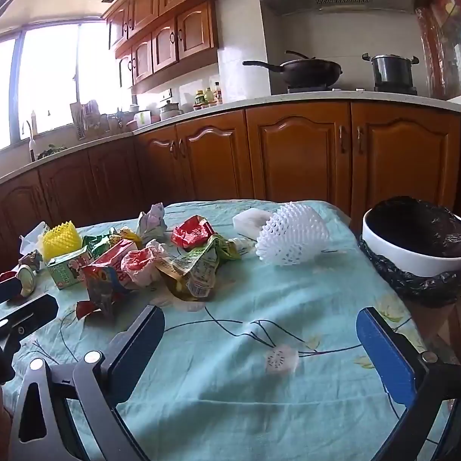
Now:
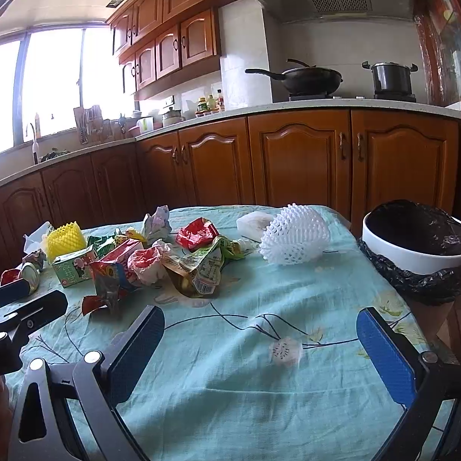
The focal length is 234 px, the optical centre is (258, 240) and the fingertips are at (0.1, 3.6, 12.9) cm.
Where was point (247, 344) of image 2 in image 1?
[241, 352]
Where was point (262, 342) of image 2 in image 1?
[256, 350]
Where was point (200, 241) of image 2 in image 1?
[195, 240]
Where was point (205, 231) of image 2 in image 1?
[200, 229]
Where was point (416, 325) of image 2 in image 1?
[416, 332]
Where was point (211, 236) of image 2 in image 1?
[206, 235]
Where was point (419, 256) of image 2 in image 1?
[421, 258]
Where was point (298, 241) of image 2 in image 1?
[295, 241]
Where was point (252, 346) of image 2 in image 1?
[246, 354]
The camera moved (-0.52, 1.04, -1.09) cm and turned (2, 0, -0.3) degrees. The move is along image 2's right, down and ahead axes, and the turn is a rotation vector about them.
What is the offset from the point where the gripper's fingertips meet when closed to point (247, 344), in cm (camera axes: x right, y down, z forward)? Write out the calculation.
Same point in image 1: (241, 352)
Lens distortion: too large to triangulate
Estimated depth ~ 18.0 cm
Right of the camera ~ -0.9 cm
Down from the camera ~ 8.6 cm
From the fingertips = (right, down, depth) - fingertips = (-0.9, 8.6, 18.0) - (0.1, 3.6, 12.9) = (-1.0, 5.0, 5.1) cm
Would the fingertips close on that exact spot? no
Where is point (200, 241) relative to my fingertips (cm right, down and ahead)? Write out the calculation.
Same point in image 1: (195, 240)
Lens distortion: small
Without the rotation = (195, 240) rotated by (-2, 0, 0.3) degrees = (195, 248)
Shift in y = 248 - 241 = 7 px, too small to triangulate
Estimated depth ~ 33.9 cm
Right of the camera ~ -8.6 cm
Down from the camera ~ 0.1 cm
From the fingertips = (right, down, depth) - fingertips = (-8.6, 0.1, 33.9) - (0.1, 3.6, 12.9) = (-8.7, -3.5, 21.0) cm
Would the fingertips close on that exact spot? no
